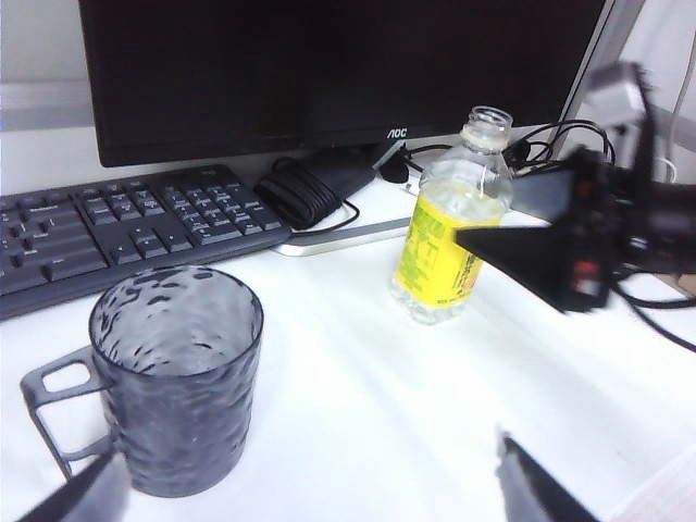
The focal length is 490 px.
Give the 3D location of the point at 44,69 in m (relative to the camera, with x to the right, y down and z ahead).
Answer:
(-0.244, -0.150, 0.385)

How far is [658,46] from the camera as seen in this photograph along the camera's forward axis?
2.345 feet

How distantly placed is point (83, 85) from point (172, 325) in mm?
253

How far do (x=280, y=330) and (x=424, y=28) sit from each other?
0.939ft

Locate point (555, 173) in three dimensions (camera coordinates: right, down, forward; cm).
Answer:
(14.5, -6.5, 36.2)

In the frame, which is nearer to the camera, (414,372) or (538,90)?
(414,372)

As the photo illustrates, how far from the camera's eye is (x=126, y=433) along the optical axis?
228mm

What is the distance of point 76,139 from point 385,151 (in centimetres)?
30.6

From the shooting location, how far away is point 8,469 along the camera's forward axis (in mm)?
252

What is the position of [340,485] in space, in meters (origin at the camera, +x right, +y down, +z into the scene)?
(-0.009, 0.125, 0.278)

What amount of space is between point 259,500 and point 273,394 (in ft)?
0.228

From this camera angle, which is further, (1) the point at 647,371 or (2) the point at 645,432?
(1) the point at 647,371

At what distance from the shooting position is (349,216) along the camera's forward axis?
20.04 inches

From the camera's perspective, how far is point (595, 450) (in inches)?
13.04

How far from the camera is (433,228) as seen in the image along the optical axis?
0.352 metres

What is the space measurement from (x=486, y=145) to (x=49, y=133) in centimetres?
34.5

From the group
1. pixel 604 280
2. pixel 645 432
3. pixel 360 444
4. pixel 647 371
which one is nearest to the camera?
pixel 604 280

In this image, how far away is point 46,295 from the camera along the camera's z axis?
33.0cm

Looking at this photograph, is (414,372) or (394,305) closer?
(414,372)

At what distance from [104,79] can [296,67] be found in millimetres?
139

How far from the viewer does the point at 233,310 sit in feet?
0.844

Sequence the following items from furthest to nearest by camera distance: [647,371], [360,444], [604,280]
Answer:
1. [647,371]
2. [360,444]
3. [604,280]

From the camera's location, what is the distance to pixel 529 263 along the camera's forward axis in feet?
1.032
